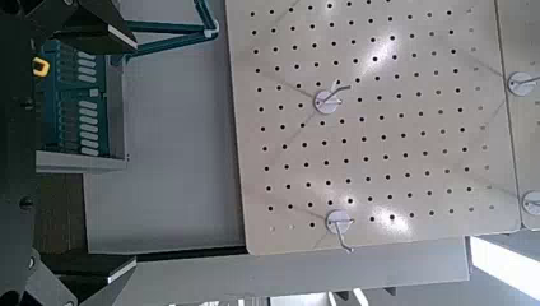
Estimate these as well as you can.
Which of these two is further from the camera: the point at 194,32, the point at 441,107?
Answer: The point at 441,107, it's more distant.
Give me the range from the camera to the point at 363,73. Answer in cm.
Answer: I'd say 40.3 centimeters.
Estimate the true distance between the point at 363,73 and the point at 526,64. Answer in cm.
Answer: Roughly 23.7 centimeters.
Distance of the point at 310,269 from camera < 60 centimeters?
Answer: yes
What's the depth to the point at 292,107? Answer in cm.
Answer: Estimated at 40.4 centimeters.
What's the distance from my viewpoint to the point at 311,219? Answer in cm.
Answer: About 39.8 centimeters.
